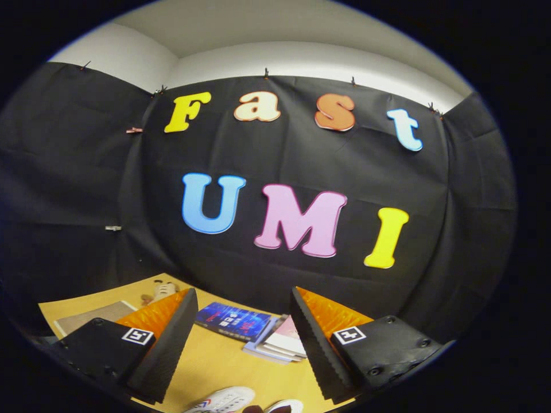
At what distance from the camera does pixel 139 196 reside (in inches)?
37.15

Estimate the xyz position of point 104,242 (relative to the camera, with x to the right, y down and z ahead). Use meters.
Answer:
(-0.999, 0.237, 0.749)

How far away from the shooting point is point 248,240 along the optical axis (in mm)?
819

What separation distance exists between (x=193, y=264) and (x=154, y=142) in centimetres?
89.5

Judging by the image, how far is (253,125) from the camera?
2.789ft

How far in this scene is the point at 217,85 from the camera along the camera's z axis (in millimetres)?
909

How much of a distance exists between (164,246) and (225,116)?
0.901m

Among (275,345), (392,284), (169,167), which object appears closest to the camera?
(275,345)

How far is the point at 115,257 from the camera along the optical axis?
80.7 centimetres

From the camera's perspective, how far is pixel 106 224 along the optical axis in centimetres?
78.0

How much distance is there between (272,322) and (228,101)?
1236mm

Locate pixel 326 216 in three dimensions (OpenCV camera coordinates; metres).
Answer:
(0.219, 0.047, 0.777)

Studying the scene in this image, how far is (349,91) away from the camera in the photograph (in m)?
0.782

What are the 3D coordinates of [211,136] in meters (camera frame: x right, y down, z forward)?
(-0.321, -0.425, 0.884)

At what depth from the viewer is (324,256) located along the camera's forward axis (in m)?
0.767

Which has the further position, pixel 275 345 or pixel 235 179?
pixel 235 179

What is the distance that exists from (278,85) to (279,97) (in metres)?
0.121

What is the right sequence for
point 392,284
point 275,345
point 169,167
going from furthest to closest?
point 169,167, point 392,284, point 275,345

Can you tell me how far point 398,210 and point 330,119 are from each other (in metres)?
0.573

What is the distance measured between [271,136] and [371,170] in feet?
1.605

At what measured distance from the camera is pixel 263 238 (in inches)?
31.87

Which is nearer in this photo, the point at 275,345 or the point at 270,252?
the point at 275,345
